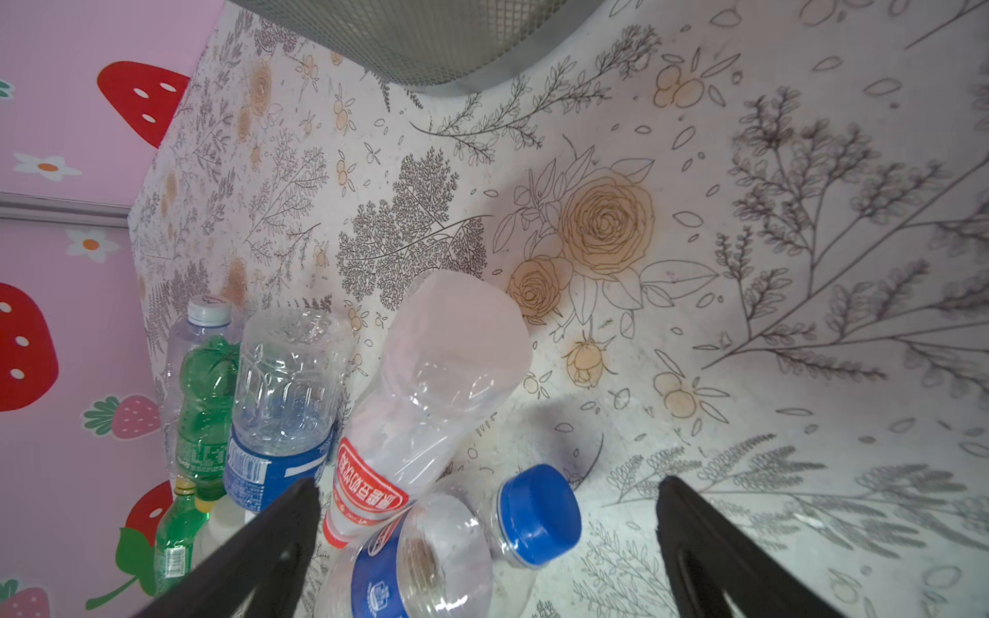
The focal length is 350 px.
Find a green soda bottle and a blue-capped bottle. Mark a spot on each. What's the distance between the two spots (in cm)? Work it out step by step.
Green soda bottle: at (207, 376), depth ≈ 28.1 cm
Blue-capped bottle: at (455, 559), depth ≈ 15.5 cm
Offset across the image ≈ 21.9 cm
Depth offset = 28.1 - 15.5 = 12.6 cm
Total distance = √(offset across the image² + depth offset²) = √(21.9² + 12.6²) = 25.3 cm
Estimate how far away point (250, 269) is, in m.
0.338
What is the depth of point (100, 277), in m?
0.583
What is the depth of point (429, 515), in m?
0.166
